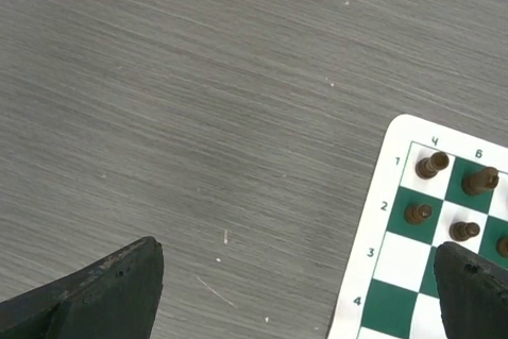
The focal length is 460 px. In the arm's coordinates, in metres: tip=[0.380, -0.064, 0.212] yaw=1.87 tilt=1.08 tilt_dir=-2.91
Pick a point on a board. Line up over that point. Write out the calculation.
Board: at (385, 308)
Going straight down, the gripper lands at: (270, 271)
Offset right in the picture ≈ 0.085 m
Offset up in the picture ≈ -0.027 m
Picture right, in the arm's axes = (cos(yaw), sin(yaw)) = (cos(1.87), sin(1.87)) = (-0.295, 0.956)
Picture up, in the arm's axes = (-sin(yaw), cos(yaw)) = (-0.956, -0.295)
Move = offset right × picture right + offset up × picture up = 0.085 × (-0.295, 0.956) + (-0.027) × (-0.956, -0.295) = (0.001, 0.089) m
New position = tip + move = (0.380, -0.064) + (0.001, 0.089) = (0.381, 0.025) m
Length of the move = √(0.001² + 0.089²) = 0.089 m
Already lined up (within 0.02 m)? 0.089 ≥ 0.02, so no
